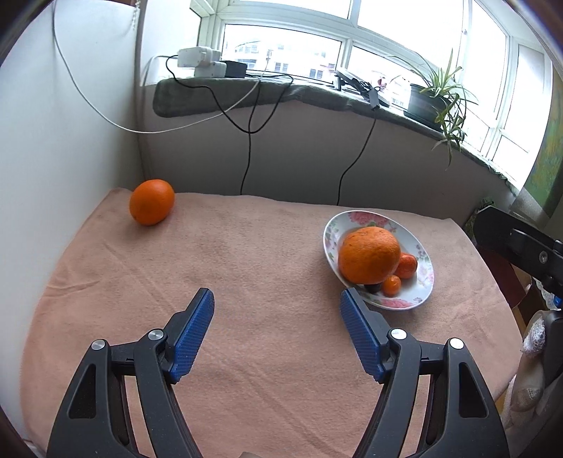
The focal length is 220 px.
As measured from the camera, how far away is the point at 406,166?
1.605 feet

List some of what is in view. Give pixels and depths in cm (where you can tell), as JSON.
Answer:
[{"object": "lone orange", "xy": [152, 207], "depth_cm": 26.5}, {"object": "pink towel", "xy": [246, 268], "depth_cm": 25.7}, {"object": "white panel wall", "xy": [70, 159]}, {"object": "flowered plate", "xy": [410, 241], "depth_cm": 30.2}, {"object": "power strip", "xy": [204, 62], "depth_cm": 32.4}]

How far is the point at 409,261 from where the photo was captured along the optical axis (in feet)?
0.83

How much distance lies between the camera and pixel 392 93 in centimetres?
93.7

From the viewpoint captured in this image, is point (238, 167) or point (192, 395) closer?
point (192, 395)

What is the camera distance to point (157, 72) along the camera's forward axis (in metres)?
0.34

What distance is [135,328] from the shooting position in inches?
6.80

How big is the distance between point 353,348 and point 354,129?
1.419ft

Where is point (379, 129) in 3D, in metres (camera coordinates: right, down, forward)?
(0.238, -0.246, 0.423)

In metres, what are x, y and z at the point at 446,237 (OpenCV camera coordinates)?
(0.383, 0.007, 0.380)

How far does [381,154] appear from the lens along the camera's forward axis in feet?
1.52

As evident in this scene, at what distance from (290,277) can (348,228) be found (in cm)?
12.5

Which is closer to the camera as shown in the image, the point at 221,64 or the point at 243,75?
the point at 221,64

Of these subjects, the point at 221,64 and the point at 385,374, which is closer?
the point at 385,374

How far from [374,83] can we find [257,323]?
4.238ft

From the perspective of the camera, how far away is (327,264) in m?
0.28

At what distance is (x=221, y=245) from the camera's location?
27.7 centimetres

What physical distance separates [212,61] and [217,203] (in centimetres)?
31.5
